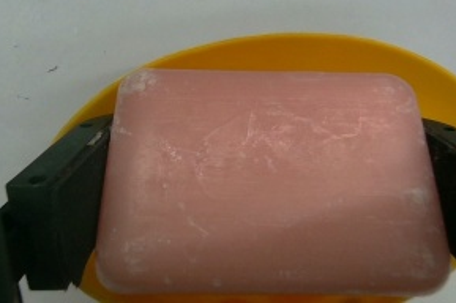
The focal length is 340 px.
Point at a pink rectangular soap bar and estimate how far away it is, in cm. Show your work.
Position in the image: (270, 199)
Opposite edges: (106, 181), (435, 183)
Size in pixels = √((435 - 106)² + (183 - 181)²) = 329 px
Physical size ≈ 7.3 cm
Distance from the camera = focal length × physical size / size in pixels = 340 × 7.3 / 329 = 7.5 cm
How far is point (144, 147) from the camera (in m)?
0.077
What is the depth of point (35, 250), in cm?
6.5
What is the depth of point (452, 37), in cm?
17.1
